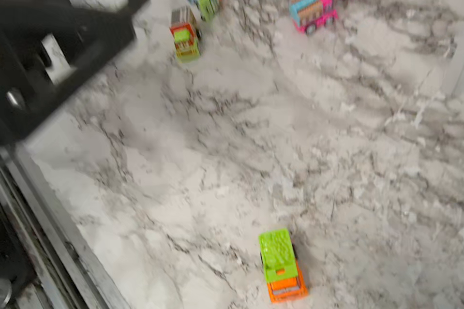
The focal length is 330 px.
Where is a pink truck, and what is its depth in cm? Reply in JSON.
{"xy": [314, 13], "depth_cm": 35.4}
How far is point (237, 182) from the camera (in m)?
0.322
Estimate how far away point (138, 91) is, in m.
0.413
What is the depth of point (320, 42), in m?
0.365
